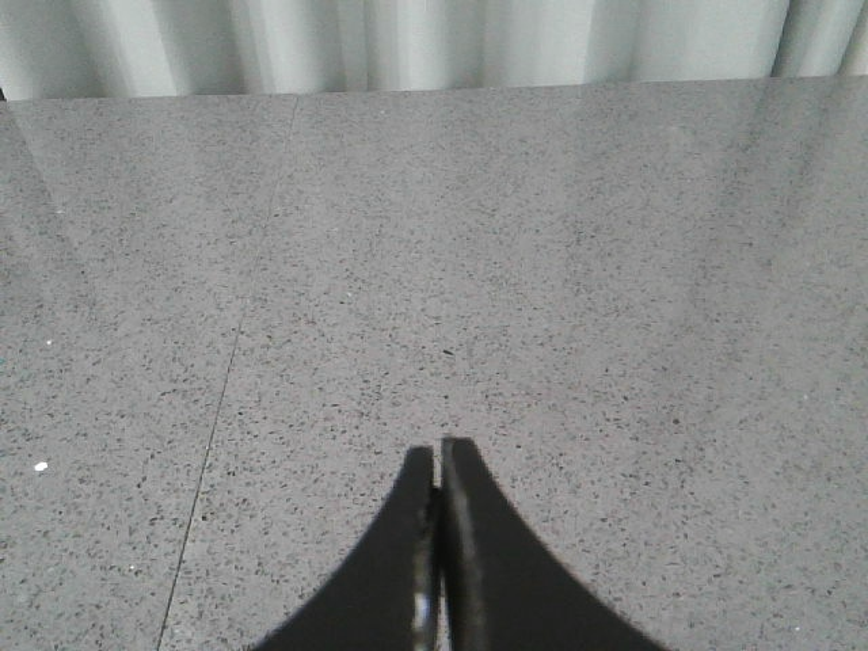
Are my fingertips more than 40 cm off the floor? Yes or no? No.
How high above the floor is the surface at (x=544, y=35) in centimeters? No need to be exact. 5 cm.
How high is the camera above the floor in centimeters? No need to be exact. 27 cm.
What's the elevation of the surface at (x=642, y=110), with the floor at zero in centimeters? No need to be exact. 0 cm.
